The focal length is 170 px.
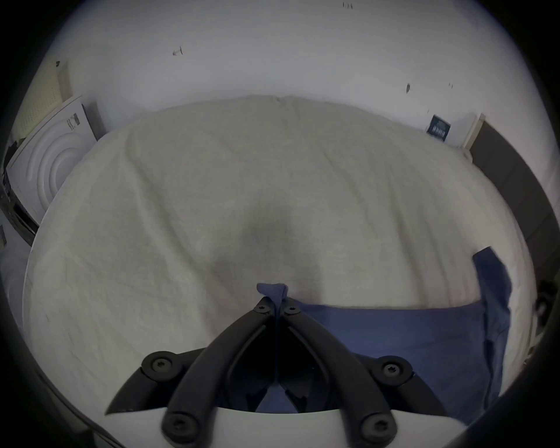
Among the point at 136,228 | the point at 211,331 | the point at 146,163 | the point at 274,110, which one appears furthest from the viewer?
the point at 274,110

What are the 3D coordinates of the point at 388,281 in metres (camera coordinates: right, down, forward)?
(0.110, 0.057, 0.140)

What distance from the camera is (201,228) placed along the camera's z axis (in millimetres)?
163

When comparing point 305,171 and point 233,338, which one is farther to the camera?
point 305,171

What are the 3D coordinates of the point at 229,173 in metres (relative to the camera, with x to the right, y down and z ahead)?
(-0.070, -0.070, 0.214)

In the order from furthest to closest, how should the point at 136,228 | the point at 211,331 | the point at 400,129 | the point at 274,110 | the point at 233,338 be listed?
the point at 400,129, the point at 274,110, the point at 136,228, the point at 211,331, the point at 233,338

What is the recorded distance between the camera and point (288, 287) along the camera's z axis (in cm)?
13.6

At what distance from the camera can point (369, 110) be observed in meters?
0.55

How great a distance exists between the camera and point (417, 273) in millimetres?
143

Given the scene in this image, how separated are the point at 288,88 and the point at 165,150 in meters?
0.53

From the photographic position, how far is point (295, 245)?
0.16m

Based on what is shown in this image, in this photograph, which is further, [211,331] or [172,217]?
[172,217]

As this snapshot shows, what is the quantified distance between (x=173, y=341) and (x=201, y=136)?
1.133ft

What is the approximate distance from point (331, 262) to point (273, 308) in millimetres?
80

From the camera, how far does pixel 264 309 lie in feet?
0.29

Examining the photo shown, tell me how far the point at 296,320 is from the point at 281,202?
0.13 meters

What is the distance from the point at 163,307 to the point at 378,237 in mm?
233

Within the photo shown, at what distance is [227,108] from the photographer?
1.319 ft

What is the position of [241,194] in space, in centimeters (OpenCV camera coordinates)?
(-4.7, -3.7, 19.3)

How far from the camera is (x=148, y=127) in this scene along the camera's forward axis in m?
0.36

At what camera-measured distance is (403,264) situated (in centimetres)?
15.0
